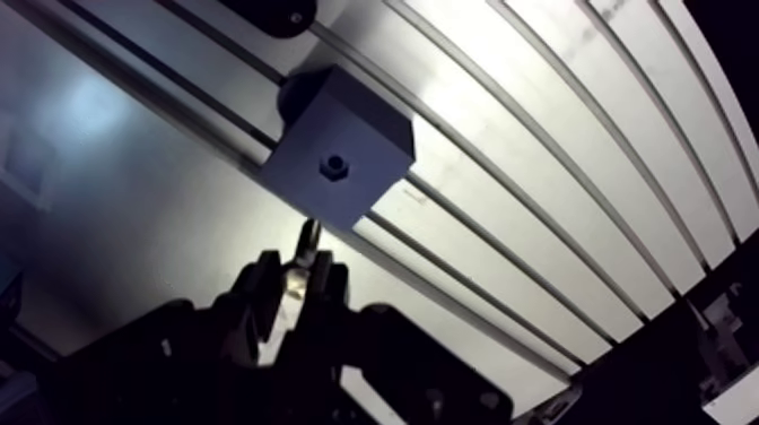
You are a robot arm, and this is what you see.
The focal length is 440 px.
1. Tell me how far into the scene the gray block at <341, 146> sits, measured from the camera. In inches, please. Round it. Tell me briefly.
Maybe 10 in.
